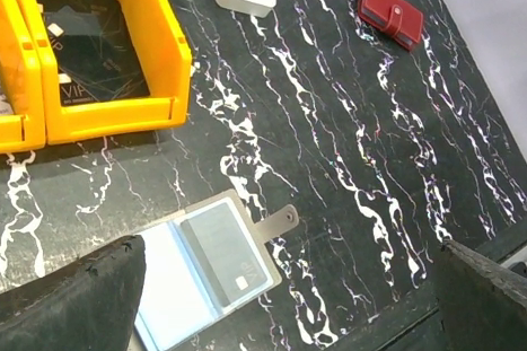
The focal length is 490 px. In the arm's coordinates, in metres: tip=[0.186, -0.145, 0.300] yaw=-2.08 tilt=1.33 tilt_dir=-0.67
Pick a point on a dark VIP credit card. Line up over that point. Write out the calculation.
Dark VIP credit card: pixel (82, 15)
Spot straight below the gripper: (86, 336)
Error right in the picture ~ -0.051 m
Error up in the picture ~ 0.282 m
Picture right, in the arm's axes = (cos(yaw), sin(yaw)) = (cos(-2.08), sin(-2.08)) = (-0.487, -0.873)
Picture up, in the arm's axes = (-sin(yaw), cos(yaw)) = (0.873, -0.487)
Move = error right * picture right + error up * picture up = -0.051 * (-0.487, -0.873) + 0.282 * (0.873, -0.487) = (0.271, -0.093) m
Goal = tip + move = (0.186, -0.145) + (0.271, -0.093) = (0.457, -0.238) m
Distance to move = sqrt(0.271**2 + (-0.093)**2) = 0.287 m
Already lined up (within 0.02 m)? 0.287 >= 0.02, so no
